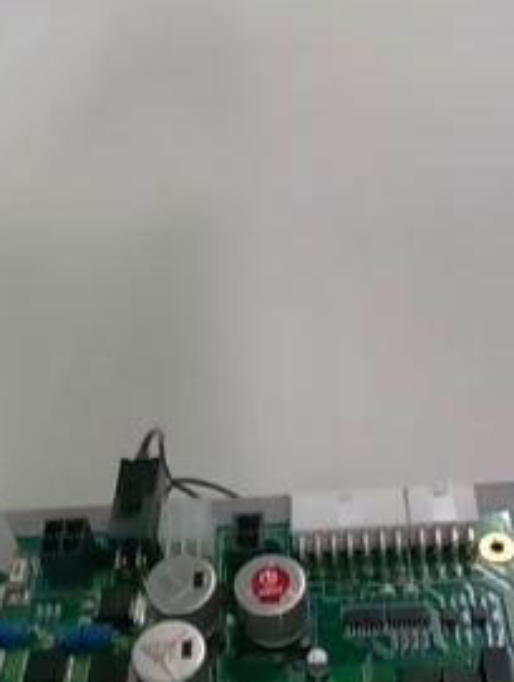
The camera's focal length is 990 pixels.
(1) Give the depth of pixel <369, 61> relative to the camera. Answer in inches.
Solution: Approximately 33.8 inches.
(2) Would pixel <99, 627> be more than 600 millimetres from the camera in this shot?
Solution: No.
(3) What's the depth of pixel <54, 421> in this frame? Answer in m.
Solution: Approximately 0.539 metres.
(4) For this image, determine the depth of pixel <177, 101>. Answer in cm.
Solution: Approximately 84.2 centimetres.
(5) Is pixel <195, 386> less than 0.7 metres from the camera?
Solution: Yes.
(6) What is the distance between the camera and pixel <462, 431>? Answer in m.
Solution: Approximately 0.497 metres.
